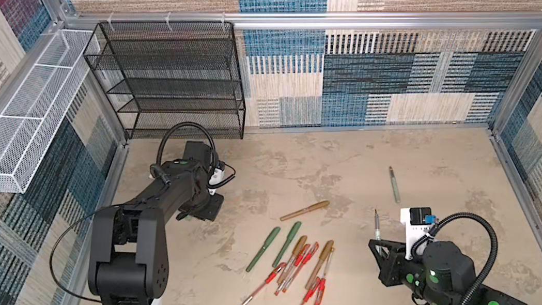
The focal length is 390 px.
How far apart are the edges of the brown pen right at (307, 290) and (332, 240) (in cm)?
13.5
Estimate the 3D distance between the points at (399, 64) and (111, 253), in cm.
87.3
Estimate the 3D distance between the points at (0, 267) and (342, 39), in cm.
91.3
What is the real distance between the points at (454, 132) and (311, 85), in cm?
48.1
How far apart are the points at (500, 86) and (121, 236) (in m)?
1.089
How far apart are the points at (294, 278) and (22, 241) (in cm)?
58.5
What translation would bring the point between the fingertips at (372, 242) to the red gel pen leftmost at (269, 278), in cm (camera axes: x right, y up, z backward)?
-21.4, -11.3, -13.9
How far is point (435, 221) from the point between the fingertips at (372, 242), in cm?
15.4
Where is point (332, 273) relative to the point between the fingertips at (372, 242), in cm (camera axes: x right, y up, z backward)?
-6.5, -10.3, -15.1
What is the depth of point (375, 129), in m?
1.257
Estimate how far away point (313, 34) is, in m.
1.022
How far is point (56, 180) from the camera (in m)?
0.931
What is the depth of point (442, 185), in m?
1.092
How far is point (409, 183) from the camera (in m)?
1.092
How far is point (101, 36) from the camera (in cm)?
94.2
